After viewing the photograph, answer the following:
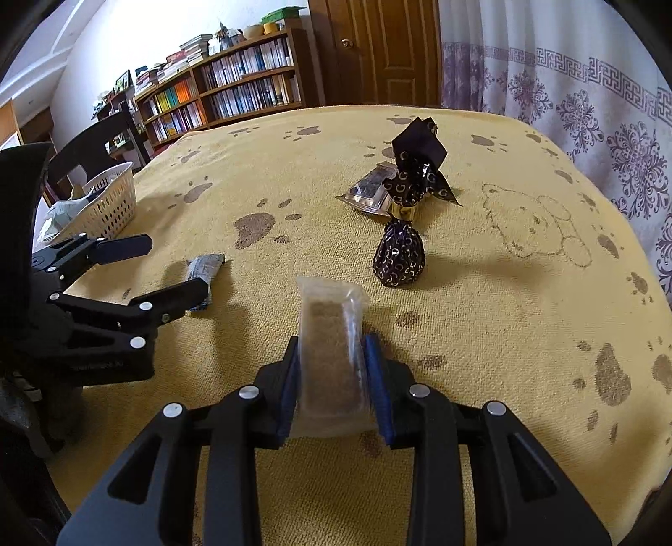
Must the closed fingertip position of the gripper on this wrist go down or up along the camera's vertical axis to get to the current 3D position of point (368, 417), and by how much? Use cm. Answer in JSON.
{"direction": "down", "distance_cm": 2.3}

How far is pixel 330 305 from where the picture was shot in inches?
4.84

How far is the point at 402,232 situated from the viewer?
0.134 metres

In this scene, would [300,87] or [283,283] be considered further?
[300,87]

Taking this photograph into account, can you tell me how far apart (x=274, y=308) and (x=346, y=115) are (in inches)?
15.37

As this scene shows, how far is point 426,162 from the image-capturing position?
10.5 centimetres

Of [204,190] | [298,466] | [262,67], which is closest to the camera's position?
[298,466]

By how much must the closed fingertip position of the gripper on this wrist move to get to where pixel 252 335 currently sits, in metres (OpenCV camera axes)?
(-0.048, -0.003, 0.011)

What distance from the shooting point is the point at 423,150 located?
0.339ft

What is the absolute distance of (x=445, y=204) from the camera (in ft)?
0.632

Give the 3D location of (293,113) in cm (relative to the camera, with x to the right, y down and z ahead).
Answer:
(-8.2, -32.6, 43.9)

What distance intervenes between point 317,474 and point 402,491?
3.8 cm

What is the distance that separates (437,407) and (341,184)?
0.681 feet

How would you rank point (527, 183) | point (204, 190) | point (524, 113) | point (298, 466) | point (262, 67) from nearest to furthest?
1. point (298, 466)
2. point (527, 183)
3. point (204, 190)
4. point (524, 113)
5. point (262, 67)

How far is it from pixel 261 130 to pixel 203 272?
1.169ft

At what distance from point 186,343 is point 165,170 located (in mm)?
381

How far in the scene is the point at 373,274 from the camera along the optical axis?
157 mm

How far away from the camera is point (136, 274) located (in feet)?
0.643

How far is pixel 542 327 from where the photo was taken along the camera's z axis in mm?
112

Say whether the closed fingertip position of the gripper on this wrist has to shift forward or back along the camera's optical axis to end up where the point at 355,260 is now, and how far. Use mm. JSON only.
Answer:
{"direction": "forward", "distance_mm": 37}

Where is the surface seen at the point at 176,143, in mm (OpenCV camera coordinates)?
(-364, -307, 457)

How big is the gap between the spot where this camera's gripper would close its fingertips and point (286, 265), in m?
0.070

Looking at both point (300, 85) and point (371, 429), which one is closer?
point (371, 429)

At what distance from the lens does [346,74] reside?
1295 millimetres

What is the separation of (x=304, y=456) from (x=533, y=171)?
34.6 cm

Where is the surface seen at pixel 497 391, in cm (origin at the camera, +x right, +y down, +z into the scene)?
(7.9, 5.5, 9.8)

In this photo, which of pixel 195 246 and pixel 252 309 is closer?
pixel 252 309
